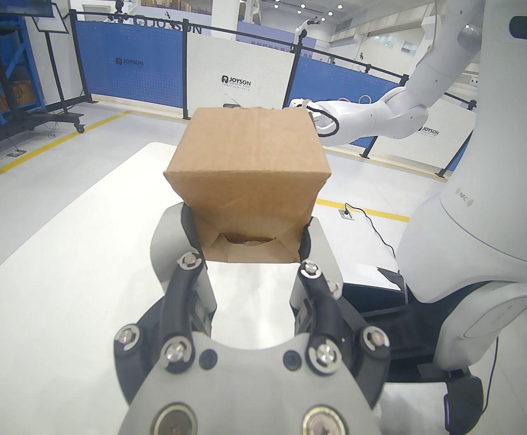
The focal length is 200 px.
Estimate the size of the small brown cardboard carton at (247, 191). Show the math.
Physical size ≈ 10.5 cm
Opposite edges: (247, 108), (247, 262)
Apparent size = 262 - 108 = 154 px
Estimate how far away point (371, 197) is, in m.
2.116
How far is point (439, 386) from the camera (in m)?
0.486
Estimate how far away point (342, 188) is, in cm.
214.7
